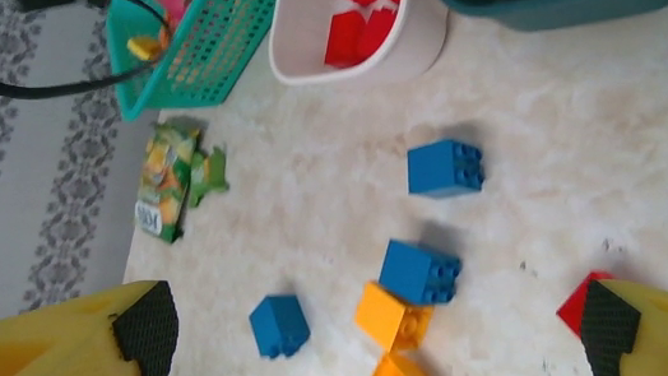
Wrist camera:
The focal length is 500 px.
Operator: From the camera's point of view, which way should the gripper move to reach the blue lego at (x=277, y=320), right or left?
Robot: left
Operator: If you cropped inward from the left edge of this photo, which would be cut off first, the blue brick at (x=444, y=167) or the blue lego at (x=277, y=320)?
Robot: the blue lego
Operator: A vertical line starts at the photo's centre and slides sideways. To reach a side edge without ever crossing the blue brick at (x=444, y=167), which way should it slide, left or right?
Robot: left
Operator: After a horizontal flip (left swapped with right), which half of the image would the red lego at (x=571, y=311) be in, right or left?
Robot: left
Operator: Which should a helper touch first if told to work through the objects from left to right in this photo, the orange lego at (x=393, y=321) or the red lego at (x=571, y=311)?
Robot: the orange lego
